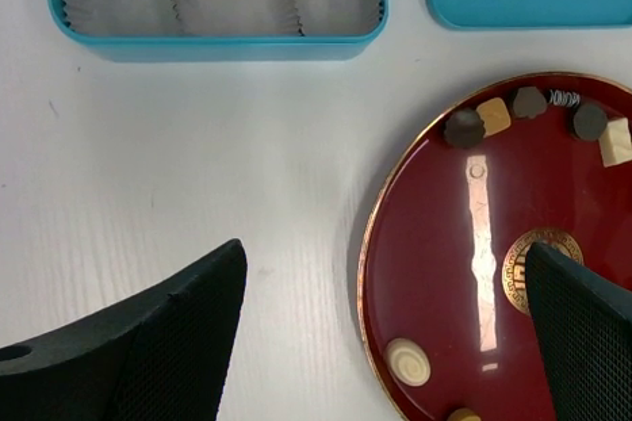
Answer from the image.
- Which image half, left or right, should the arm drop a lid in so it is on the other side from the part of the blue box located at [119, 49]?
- Right.
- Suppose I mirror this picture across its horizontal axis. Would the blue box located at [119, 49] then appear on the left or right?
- Left.
